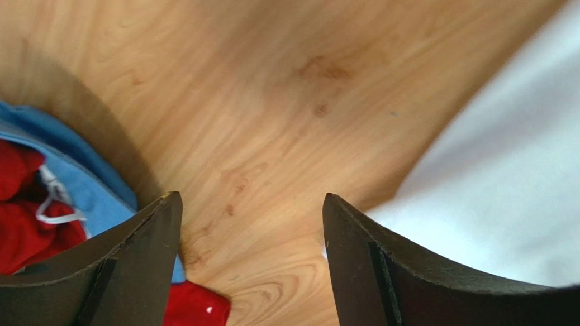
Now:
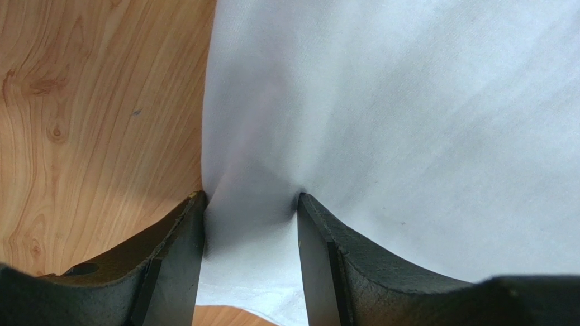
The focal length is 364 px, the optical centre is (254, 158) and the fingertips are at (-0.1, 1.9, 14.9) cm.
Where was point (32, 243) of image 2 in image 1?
[242, 182]
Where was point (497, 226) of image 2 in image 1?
out of view
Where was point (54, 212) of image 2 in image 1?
[277, 164]
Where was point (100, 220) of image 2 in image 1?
[307, 183]
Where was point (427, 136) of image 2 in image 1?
out of view
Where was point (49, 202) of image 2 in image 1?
[278, 156]
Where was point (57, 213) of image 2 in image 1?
[278, 166]
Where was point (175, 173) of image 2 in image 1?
[389, 171]
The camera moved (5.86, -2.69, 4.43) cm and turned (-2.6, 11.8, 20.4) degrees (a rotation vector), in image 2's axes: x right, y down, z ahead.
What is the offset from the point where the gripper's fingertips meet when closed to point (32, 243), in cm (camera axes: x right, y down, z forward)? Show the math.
Same point in image 1: (242, 182)
Lens distortion: small
With the camera's turn undone = (242, 182) rotated by (2.6, -11.8, -20.4) degrees = (174, 182)
Parallax in x = 174 - 32 = 142 px
Pixels from centre = 174 - 254 = -80 px
Depth = (focal length · move right - pixels from centre · move ahead) / parallax = (364 · 5.86 - (-80) · 4.43) / 142 = (2133.04 - (-354.4)) / 142 = 2487.44 / 142 = 17.5 cm
Right of the camera = (x - centre x) · depth / focal length = (32 - 254) · 17.5 / 364 = -10.7 cm
Down from the camera = (y - centre y) · depth / focal length = (243 - 158) · 17.5 / 364 = 4.1 cm
Offset = (right, down, depth) - fingertips = (-10.7, 4.1, 17.5) - (-0.1, 1.9, 14.9) = (-10.6, 2.2, 2.6) cm
Is that point where the fingertips would close? no
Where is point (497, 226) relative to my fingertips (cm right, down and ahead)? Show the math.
Same point in image 1: out of view, so can't triangulate
Estimated depth ≈ 15.8 cm
Right of the camera ≈ 10.7 cm
Down from the camera ≈ 3.0 cm
Offset = (right, down, depth) - fingertips = (10.7, 3.0, 15.8) - (-0.1, 1.9, 14.9) = (10.8, 1.1, 0.9) cm
Is that point where the fingertips would close? no
